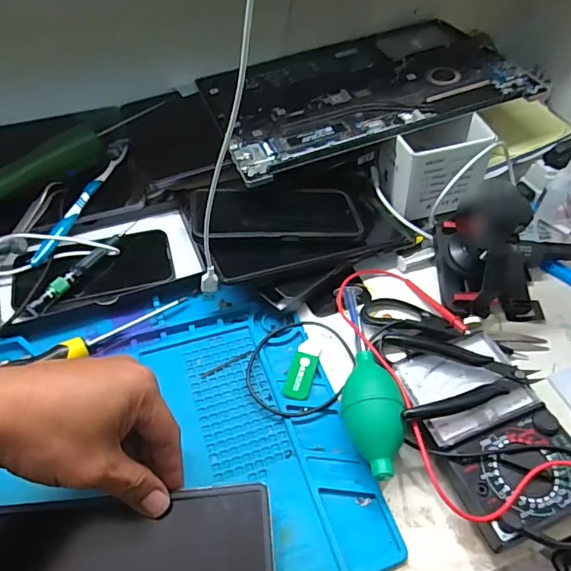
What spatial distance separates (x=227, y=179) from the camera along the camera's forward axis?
514 mm

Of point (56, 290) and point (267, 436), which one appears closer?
point (267, 436)

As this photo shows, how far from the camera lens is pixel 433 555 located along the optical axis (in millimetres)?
338

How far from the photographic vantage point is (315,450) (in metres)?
0.383

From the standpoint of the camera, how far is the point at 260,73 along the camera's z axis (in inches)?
23.85

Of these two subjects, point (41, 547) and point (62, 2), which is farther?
point (62, 2)

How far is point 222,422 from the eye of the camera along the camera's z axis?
1.300 feet

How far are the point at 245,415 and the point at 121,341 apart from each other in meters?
0.135

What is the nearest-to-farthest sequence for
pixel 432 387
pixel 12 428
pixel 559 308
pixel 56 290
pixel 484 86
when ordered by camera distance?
pixel 12 428, pixel 432 387, pixel 56 290, pixel 559 308, pixel 484 86

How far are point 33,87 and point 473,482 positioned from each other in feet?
1.998

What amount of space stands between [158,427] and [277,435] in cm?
11.6

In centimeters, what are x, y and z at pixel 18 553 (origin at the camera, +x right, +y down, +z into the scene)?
(-22.7, 22.8, 40.4)

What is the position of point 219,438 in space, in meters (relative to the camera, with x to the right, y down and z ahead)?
(-0.054, 0.125, 0.387)

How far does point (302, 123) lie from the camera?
0.527 meters

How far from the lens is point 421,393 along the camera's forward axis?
0.387 metres

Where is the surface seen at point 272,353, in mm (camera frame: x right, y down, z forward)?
(-12, 63, 440)

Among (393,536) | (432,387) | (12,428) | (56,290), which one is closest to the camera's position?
(12,428)

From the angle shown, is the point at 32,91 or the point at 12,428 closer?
the point at 12,428

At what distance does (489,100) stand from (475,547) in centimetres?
45.2

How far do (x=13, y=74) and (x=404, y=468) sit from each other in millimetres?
576

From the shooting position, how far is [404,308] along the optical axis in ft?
1.564

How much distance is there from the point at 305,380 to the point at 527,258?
28.1 centimetres

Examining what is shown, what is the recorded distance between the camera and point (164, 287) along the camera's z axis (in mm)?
472
